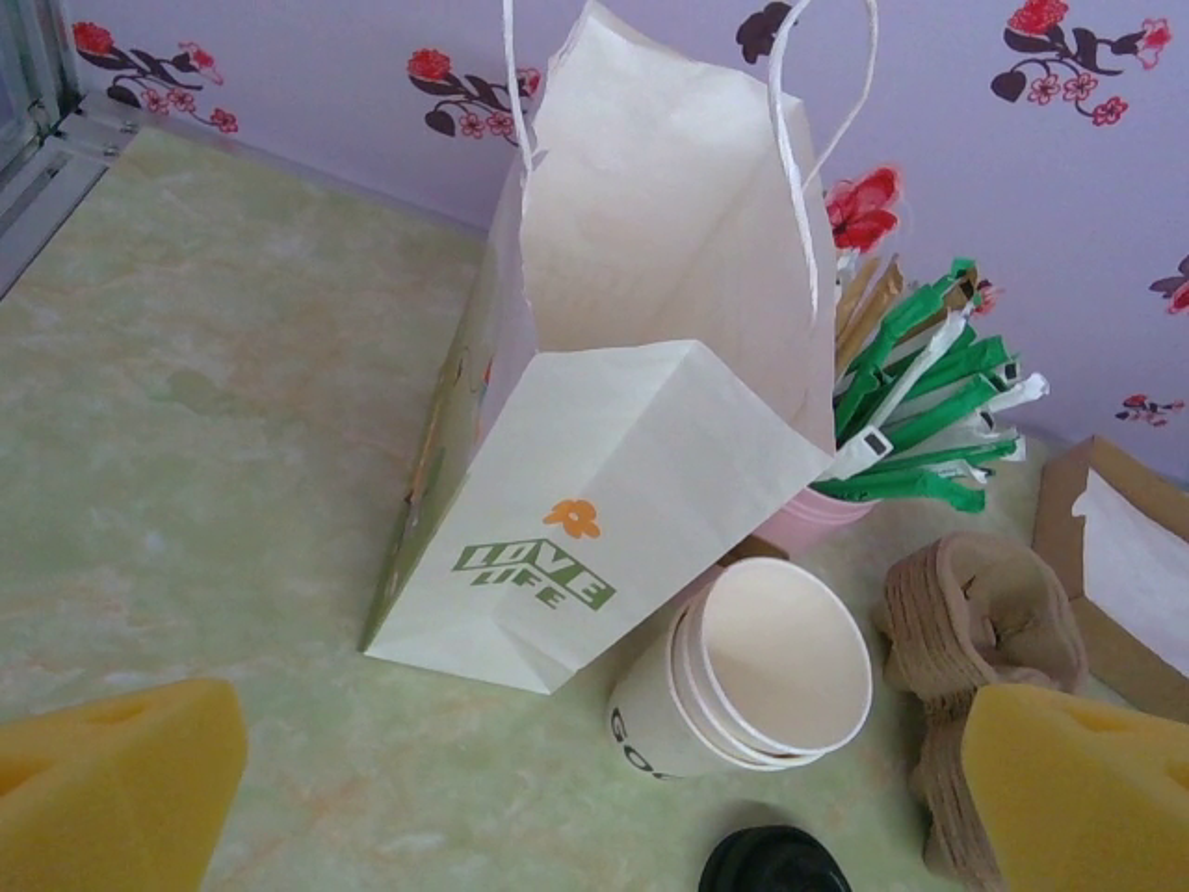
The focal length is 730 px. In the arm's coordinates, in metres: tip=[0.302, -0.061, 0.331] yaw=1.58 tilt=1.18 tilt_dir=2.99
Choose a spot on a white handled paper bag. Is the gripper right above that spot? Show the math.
White handled paper bag: at (632, 372)
Where the gripper would land: (343, 890)
Gap right in the image ≈ 0.033 m
Gap up in the image ≈ 0.115 m
Image right, in the arm's axes = (cos(yaw), sin(yaw)) = (cos(1.58), sin(1.58)) = (-0.009, 1.000)
Image up, in the arm's axes = (-sin(yaw), cos(yaw)) = (-1.000, -0.009)
Move = gap right × image right + gap up × image up = 0.033 × (-0.009, 1.000) + 0.115 × (-1.000, -0.009) = (-0.115, 0.032) m
Goal = tip + move = (0.302, -0.061) + (-0.115, 0.032) = (0.187, -0.029) m
Length of the move = √((-0.115)² + 0.032²) = 0.119 m
Lined up (within 0.02 m)? 0.119 ≥ 0.02, so no
